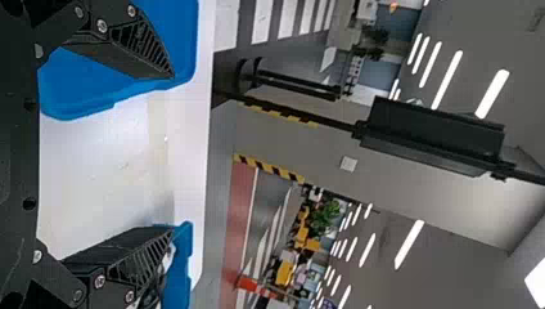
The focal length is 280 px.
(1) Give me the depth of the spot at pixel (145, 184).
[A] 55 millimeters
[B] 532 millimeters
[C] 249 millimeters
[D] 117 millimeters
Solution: [B] 532 millimeters
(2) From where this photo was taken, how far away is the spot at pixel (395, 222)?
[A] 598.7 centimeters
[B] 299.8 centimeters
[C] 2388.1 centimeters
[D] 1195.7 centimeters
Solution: [A] 598.7 centimeters
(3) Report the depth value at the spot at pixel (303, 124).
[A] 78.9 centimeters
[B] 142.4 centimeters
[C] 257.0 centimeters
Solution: [C] 257.0 centimeters
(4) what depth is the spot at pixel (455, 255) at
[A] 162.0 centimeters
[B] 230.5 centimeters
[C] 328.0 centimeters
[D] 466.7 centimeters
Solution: [C] 328.0 centimeters
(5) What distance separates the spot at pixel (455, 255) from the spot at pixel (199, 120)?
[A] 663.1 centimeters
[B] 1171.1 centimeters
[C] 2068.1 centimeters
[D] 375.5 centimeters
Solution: [D] 375.5 centimeters
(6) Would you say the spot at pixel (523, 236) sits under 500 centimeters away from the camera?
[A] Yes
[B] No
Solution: [A] Yes
